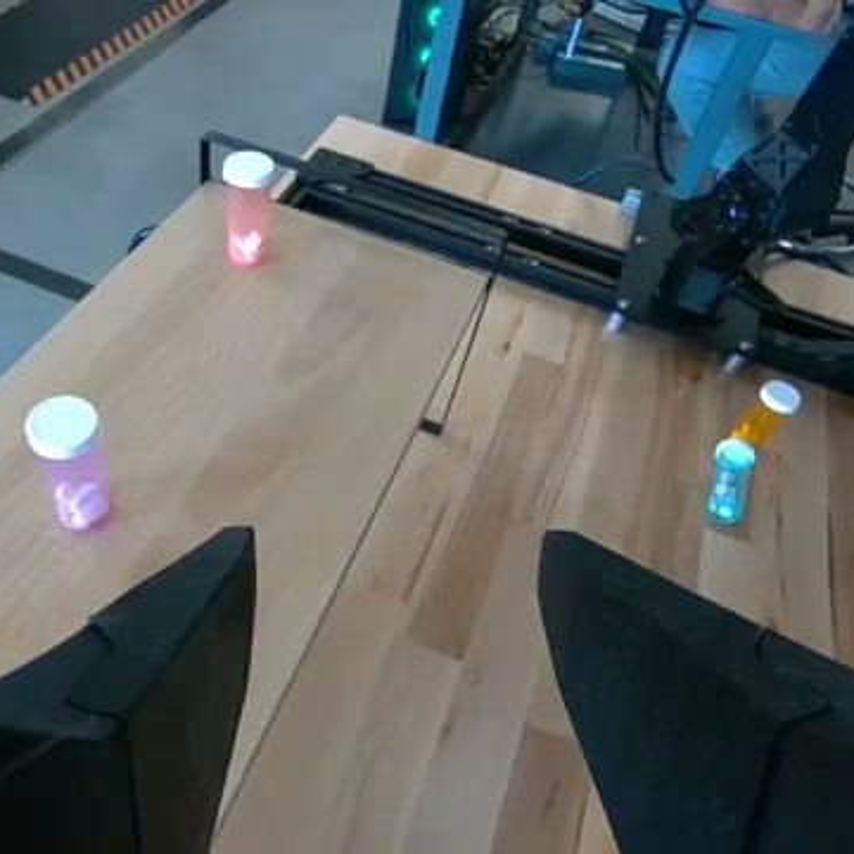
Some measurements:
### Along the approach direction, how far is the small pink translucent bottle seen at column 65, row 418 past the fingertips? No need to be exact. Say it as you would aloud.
Eighteen centimetres.

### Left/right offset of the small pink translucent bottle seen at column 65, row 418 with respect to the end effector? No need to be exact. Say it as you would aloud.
Left by twelve centimetres.

